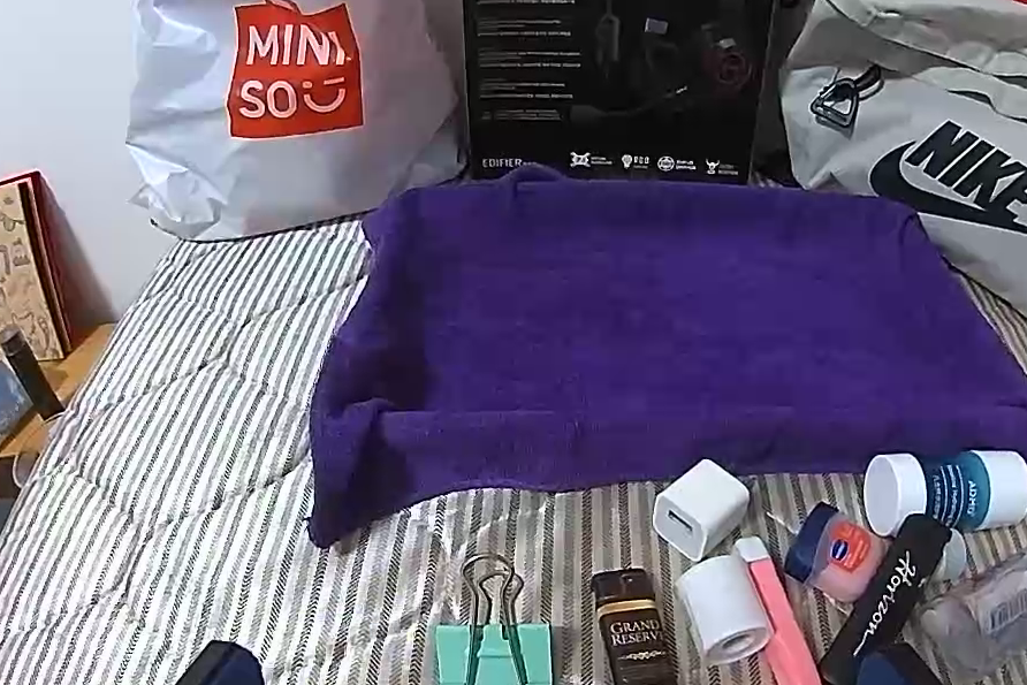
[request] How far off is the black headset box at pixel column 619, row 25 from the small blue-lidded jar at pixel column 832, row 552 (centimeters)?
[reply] My estimate is 35.5cm.
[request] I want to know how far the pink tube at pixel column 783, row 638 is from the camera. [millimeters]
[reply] About 240mm.
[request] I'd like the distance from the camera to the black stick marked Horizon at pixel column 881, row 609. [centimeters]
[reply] Roughly 24.1cm from the viewpoint.
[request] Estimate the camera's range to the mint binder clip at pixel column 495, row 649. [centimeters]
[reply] Its depth is about 24.1cm.
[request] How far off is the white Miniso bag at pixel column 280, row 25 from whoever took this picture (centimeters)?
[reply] About 33.0cm from the camera.
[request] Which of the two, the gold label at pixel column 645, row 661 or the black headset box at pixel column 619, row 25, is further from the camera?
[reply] The black headset box is the more distant one.
